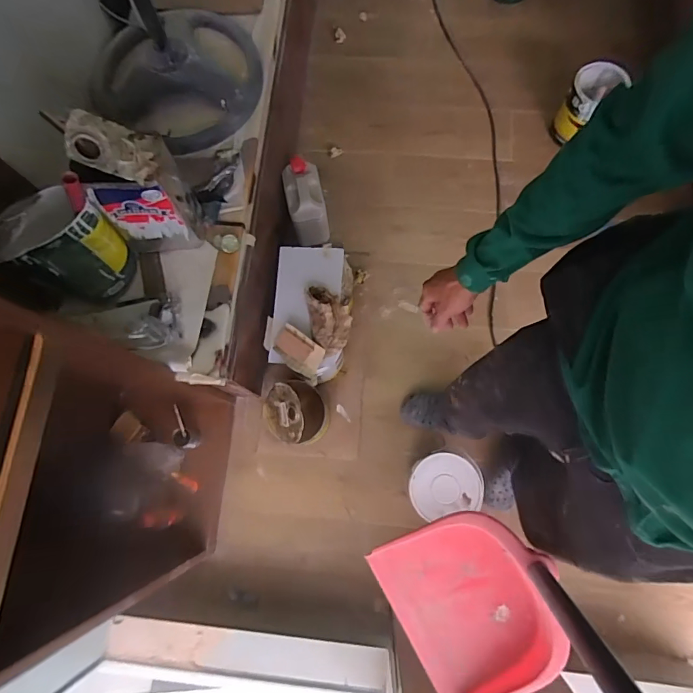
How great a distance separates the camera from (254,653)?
1073mm

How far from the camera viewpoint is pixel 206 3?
1174 millimetres

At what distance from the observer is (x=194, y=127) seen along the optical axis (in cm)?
109.9

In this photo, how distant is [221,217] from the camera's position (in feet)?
3.303

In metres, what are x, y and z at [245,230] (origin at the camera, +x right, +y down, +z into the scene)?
(-0.236, -0.271, 1.036)

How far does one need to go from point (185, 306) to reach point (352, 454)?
64.5cm

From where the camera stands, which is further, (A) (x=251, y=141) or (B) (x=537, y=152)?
(B) (x=537, y=152)

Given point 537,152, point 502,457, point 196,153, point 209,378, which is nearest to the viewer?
point 209,378

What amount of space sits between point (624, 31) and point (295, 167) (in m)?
1.571

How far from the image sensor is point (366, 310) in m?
1.400

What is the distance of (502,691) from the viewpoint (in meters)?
0.673

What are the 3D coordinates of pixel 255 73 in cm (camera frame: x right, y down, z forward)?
(-23.2, -70.1, 113.3)

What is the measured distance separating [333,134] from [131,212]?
955 millimetres

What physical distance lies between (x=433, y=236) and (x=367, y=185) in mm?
288

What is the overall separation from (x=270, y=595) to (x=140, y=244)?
3.190 feet

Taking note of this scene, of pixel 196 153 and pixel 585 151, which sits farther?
pixel 196 153

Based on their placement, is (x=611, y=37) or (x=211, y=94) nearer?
(x=211, y=94)

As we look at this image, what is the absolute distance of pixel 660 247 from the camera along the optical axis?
0.379 m

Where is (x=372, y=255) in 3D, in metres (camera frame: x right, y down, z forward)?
(0.087, -0.304, 1.471)

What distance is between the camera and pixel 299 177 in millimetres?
1291

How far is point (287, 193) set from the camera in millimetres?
1314

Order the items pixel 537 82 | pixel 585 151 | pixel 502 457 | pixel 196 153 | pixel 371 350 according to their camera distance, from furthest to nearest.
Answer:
pixel 537 82, pixel 371 350, pixel 502 457, pixel 196 153, pixel 585 151

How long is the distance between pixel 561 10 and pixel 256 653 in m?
2.405
